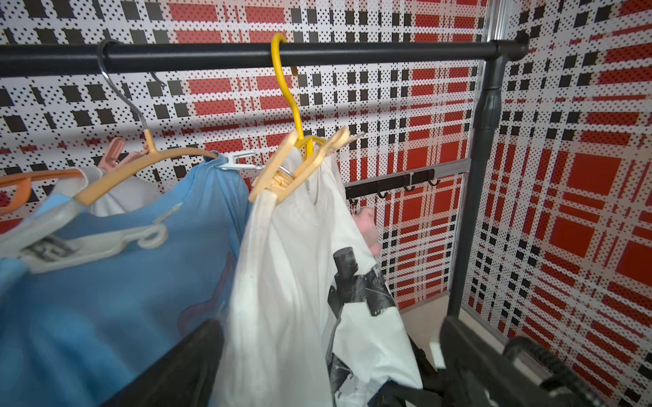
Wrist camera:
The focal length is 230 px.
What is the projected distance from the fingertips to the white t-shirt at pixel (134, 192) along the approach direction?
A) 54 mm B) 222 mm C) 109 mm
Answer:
B) 222 mm
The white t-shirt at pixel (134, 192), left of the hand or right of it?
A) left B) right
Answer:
A) left
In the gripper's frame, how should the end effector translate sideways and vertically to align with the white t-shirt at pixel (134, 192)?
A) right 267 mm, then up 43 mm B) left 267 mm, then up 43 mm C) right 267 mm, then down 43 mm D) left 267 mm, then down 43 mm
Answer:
D) left 267 mm, then down 43 mm
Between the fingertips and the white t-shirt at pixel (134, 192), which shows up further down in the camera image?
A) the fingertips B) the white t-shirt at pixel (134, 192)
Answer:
A) the fingertips
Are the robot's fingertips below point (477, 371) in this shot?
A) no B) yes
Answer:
A) no
